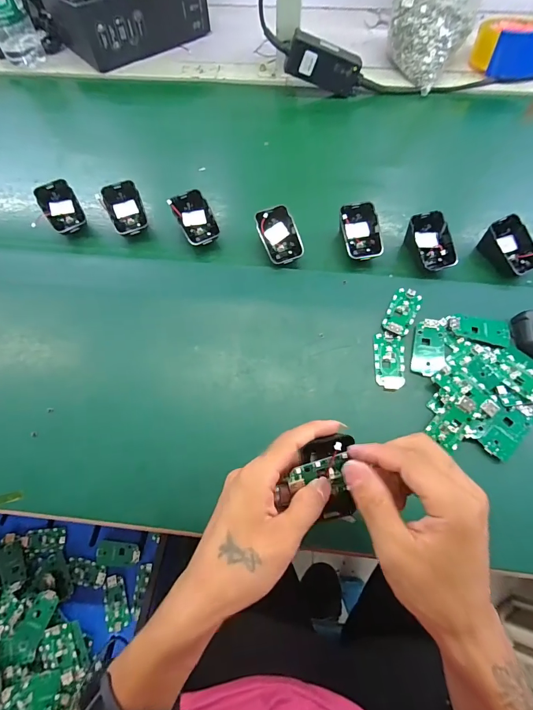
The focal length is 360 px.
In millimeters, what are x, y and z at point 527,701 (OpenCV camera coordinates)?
(159, 211, 223)

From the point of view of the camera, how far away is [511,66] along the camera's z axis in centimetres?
60.1

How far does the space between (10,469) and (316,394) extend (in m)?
0.309

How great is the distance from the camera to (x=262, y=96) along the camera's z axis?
65.9cm

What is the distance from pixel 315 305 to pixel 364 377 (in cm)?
9.8

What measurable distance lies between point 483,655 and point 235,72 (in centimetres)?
81.5

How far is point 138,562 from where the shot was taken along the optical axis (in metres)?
0.506

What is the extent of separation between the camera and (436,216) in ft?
1.433

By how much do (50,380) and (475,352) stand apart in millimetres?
452

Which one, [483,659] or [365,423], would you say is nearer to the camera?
[483,659]

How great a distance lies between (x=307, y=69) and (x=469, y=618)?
702 mm

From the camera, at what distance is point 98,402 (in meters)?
0.379

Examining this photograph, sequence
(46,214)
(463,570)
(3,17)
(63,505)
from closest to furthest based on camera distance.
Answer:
(463,570) < (63,505) < (46,214) < (3,17)

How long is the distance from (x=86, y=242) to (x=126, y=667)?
45.6cm

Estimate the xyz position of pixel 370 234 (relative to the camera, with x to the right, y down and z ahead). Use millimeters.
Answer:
(129, -149, 447)

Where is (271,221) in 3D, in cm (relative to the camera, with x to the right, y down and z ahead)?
(0.6, -16.2, 44.0)

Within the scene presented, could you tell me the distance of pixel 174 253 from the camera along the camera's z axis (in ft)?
1.550

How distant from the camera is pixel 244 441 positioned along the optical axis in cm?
35.7

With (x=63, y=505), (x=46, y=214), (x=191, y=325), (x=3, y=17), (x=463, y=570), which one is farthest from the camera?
(x=3, y=17)

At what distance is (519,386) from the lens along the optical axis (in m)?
0.364

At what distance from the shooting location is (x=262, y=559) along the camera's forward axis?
23.2 centimetres

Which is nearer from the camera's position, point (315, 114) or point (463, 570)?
point (463, 570)

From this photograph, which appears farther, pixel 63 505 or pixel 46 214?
pixel 46 214
